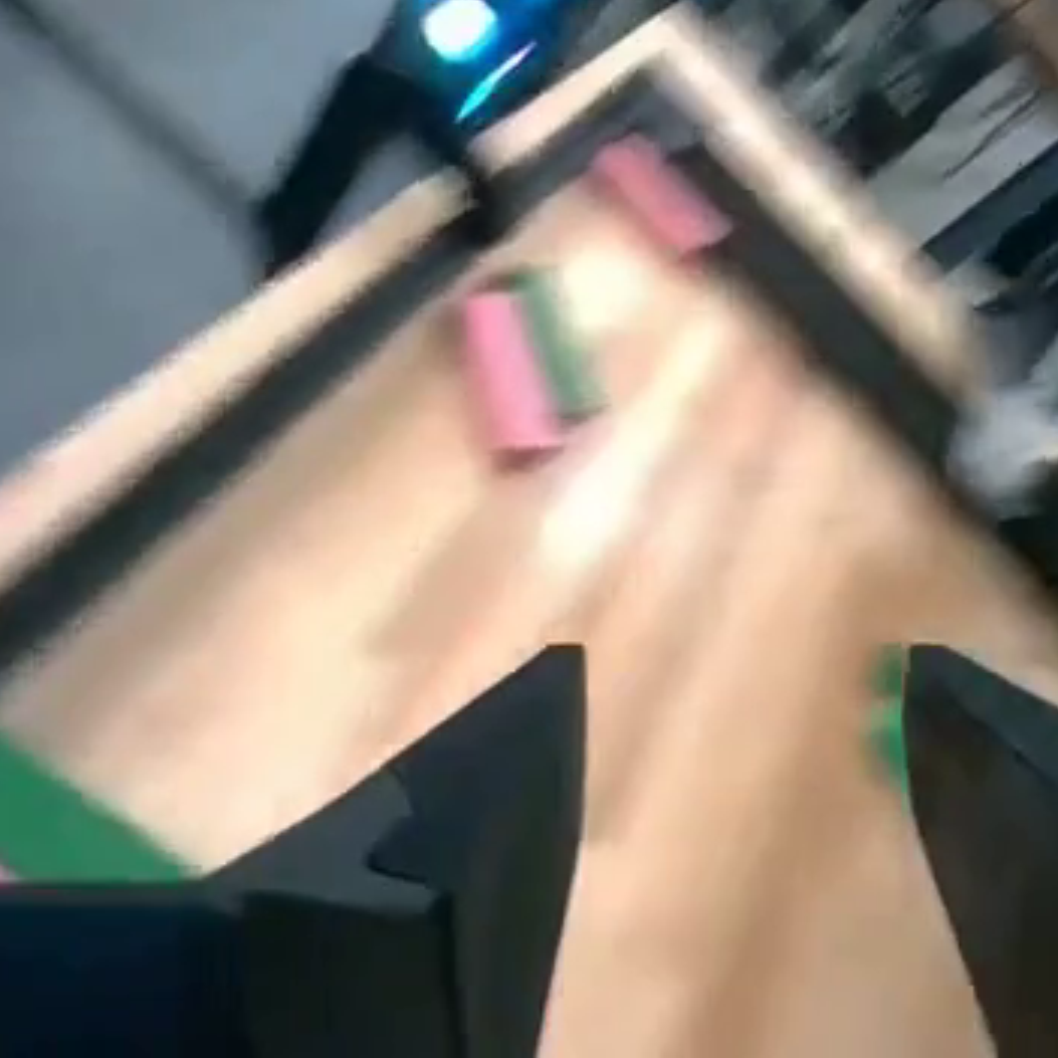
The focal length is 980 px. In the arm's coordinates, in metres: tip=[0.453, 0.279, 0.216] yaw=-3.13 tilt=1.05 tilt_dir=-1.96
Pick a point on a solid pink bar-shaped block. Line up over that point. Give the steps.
Solid pink bar-shaped block: pixel (501, 366)
Spot straight below the gripper: (242, 965)
Offset right in the image ≈ 0.048 m
Offset up in the image ≈ 0.233 m
Image right, in the arm's axes = (cos(yaw), sin(yaw)) = (cos(-3.13), sin(-3.13)) = (-1.000, -0.012)
Image up, in the arm's axes = (-sin(yaw), cos(yaw)) = (0.012, -1.000)
Move = offset right · image right + offset up · image up = 0.048 · (-1.000, -0.012) + 0.233 · (0.012, -1.000) = (-0.045, -0.234) m
Target = tip + move = (0.453, 0.279) + (-0.045, -0.234) = (0.408, 0.045) m
Length of the move = √((-0.045)² + (-0.234)²) = 0.238 m
Already lined up (within 0.02 m)? 0.238 ≥ 0.02, so no
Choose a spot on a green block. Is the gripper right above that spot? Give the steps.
Green block: pixel (577, 393)
Spot straight below the gripper: (242, 965)
Offset right in the image ≈ 0.084 m
Offset up in the image ≈ 0.236 m
Image right, in the arm's axes = (cos(yaw), sin(yaw)) = (cos(-3.13), sin(-3.13)) = (-1.000, -0.012)
Image up, in the arm's axes = (-sin(yaw), cos(yaw)) = (0.012, -1.000)
Move = offset right · image right + offset up · image up = 0.084 · (-1.000, -0.012) + 0.236 · (0.012, -1.000) = (-0.081, -0.237) m
Target = tip + move = (0.453, 0.279) + (-0.081, -0.237) = (0.372, 0.042) m
Length of the move = √((-0.081)² + (-0.237)²) = 0.250 m
Lined up (within 0.02 m)? 0.250 ≥ 0.02, so no
